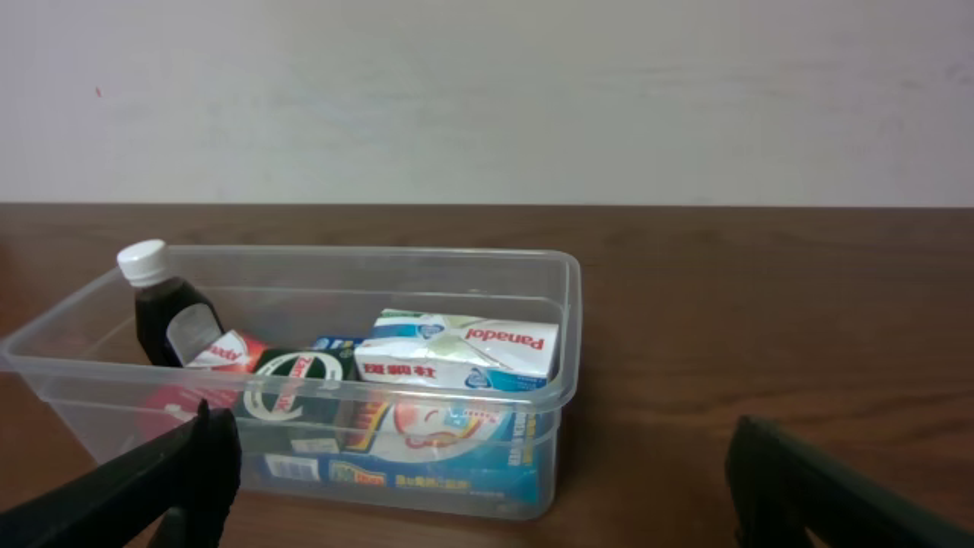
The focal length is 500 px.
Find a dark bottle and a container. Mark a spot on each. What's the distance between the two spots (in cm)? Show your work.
Dark bottle: at (177, 321), depth ≈ 33.6 cm
Container: at (292, 294), depth ≈ 36.0 cm
Gap in the image plane ≈ 7.3 cm
Depth gap = 36.0 − 33.6 = 2.4 cm
Distance = √(gap in the image plane² + depth gap²) = √(7.3² + 2.4²) = 7.7 cm
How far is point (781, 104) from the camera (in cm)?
50.3
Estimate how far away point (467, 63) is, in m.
0.549
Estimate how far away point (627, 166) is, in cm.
56.8
